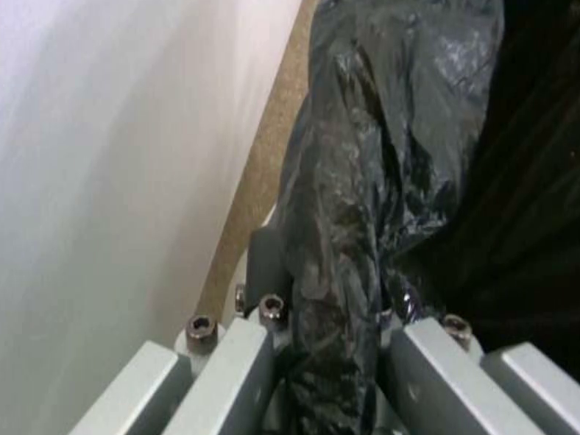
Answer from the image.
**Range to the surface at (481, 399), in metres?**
Roughly 0.072 metres.

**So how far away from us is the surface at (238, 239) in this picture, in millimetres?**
Its depth is about 496 millimetres.

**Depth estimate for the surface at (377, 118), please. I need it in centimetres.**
9.9 centimetres, roughly.

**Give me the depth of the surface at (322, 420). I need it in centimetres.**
8.8 centimetres from the camera.

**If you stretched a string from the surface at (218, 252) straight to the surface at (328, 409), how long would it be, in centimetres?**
I'd say 40.9 centimetres.

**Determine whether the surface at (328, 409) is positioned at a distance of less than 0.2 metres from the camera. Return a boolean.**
True

